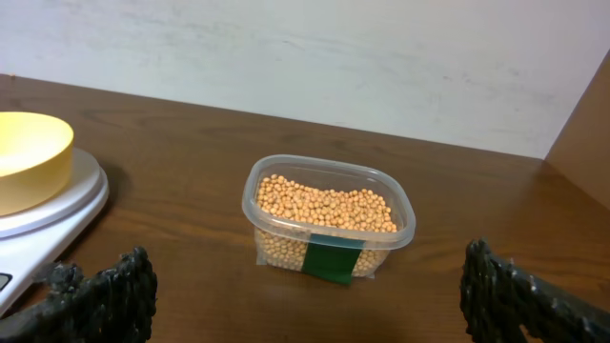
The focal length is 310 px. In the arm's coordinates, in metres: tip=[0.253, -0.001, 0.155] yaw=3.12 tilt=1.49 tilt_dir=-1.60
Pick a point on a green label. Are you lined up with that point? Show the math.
Green label: pixel (329, 262)
Where the gripper would land, going straight down: below the image
Error right in the image ≈ 0.042 m
Error up in the image ≈ 0.136 m
Image right, in the arm's axes = (cos(yaw), sin(yaw)) = (cos(3.12), sin(3.12)) = (-1.000, 0.022)
Image up, in the arm's axes = (-sin(yaw), cos(yaw)) = (-0.022, -1.000)
Move = error right × image right + error up × image up = 0.042 × (-1.000, 0.022) + 0.136 × (-0.022, -1.000) = (-0.045, -0.135) m
Target = tip + move = (0.253, -0.001) + (-0.045, -0.135) = (0.208, -0.136) m
Distance to move = √((-0.045)² + (-0.135)²) = 0.142 m
Lined up (within 0.02 m)? 0.142 ≥ 0.02, so no
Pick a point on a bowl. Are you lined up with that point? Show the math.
Bowl: pixel (36, 134)
Where the gripper would land, going straight down: below the image
Error right in the image ≈ -0.259 m
Error up in the image ≈ 0.215 m
Image right, in the arm's axes = (cos(yaw), sin(yaw)) = (cos(3.12), sin(3.12)) = (-1.000, 0.022)
Image up, in the arm's axes = (-sin(yaw), cos(yaw)) = (-0.022, -1.000)
Move = error right × image right + error up × image up = -0.259 × (-1.000, 0.022) + 0.215 × (-0.022, -1.000) = (0.254, -0.221) m
Target = tip + move = (0.253, -0.001) + (0.254, -0.221) = (0.507, -0.222) m
Distance to move = √(0.254² + (-0.221)²) = 0.337 m
Lined up (within 0.02 m)? 0.337 ≥ 0.02, so no
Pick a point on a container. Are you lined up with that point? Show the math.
Container: pixel (282, 233)
Where the gripper would land, going straight down: below the image
Error right in the image ≈ -0.004 m
Error up in the image ≈ 0.128 m
Image right, in the arm's axes = (cos(yaw), sin(yaw)) = (cos(3.12), sin(3.12)) = (-1.000, 0.022)
Image up, in the arm's axes = (-sin(yaw), cos(yaw)) = (-0.022, -1.000)
Move = error right × image right + error up × image up = -0.004 × (-1.000, 0.022) + 0.128 × (-0.022, -1.000) = (0.001, -0.128) m
Target = tip + move = (0.253, -0.001) + (0.001, -0.128) = (0.254, -0.129) m
Distance to move = √(0.001² + (-0.128)²) = 0.128 m
Lined up (within 0.02 m)? 0.128 ≥ 0.02, so no
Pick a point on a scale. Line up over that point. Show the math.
Scale: pixel (39, 230)
Where the gripper would land, going straight down: below the image
Error right in the image ≈ -0.212 m
Error up in the image ≈ 0.137 m
Image right, in the arm's axes = (cos(yaw), sin(yaw)) = (cos(3.12), sin(3.12)) = (-1.000, 0.022)
Image up, in the arm's axes = (-sin(yaw), cos(yaw)) = (-0.022, -1.000)
Move = error right × image right + error up × image up = -0.212 × (-1.000, 0.022) + 0.137 × (-0.022, -1.000) = (0.209, -0.142) m
Target = tip + move = (0.253, -0.001) + (0.209, -0.142) = (0.462, -0.143) m
Distance to move = √(0.209² + (-0.142)²) = 0.253 m
Already lined up (within 0.02 m)? 0.253 ≥ 0.02, so no
